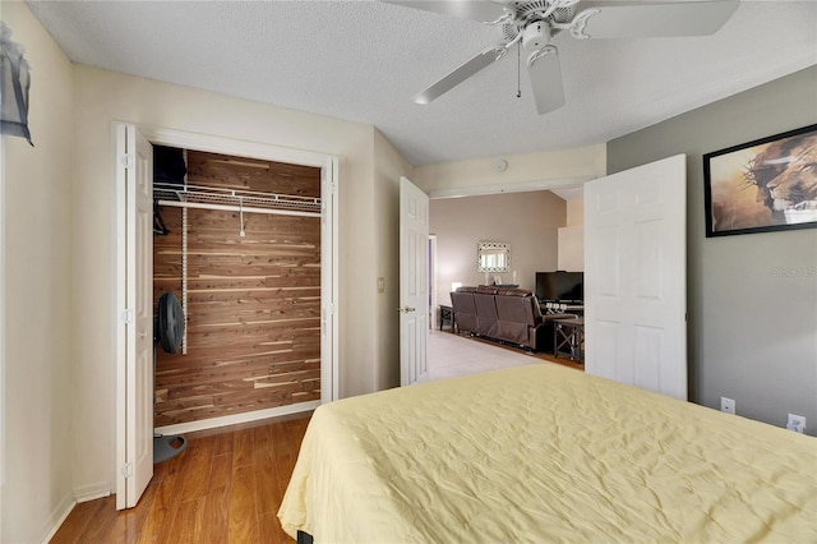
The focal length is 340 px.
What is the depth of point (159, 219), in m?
2.498
